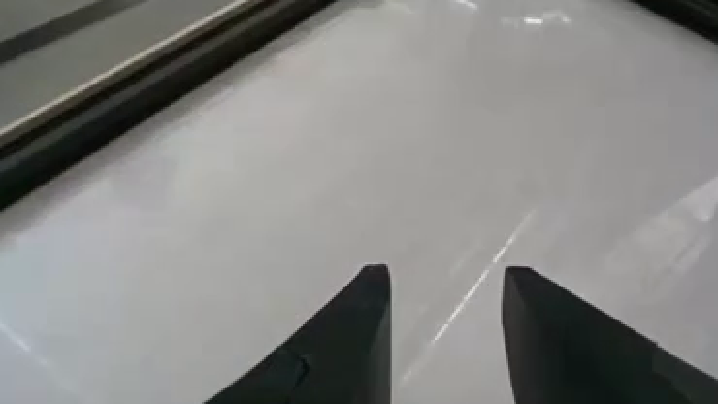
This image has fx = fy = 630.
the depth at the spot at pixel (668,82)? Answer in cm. 41.2
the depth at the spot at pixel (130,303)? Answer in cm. 25.7
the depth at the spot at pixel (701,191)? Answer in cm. 34.8
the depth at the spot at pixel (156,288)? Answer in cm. 26.3
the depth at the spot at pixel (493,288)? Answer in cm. 28.6
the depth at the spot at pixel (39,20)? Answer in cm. 167.1
